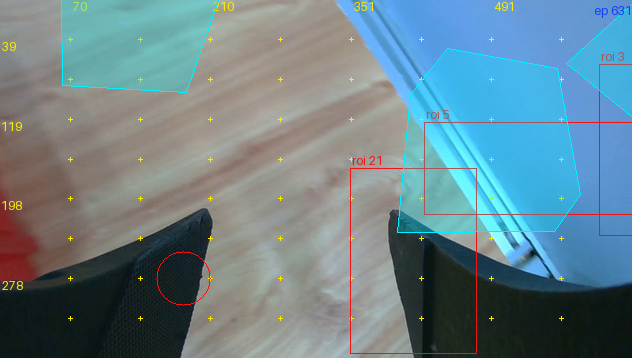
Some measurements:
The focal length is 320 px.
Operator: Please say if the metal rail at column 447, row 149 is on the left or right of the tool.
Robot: Right.
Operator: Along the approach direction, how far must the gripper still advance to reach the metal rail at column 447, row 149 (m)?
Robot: 0.151 meters.
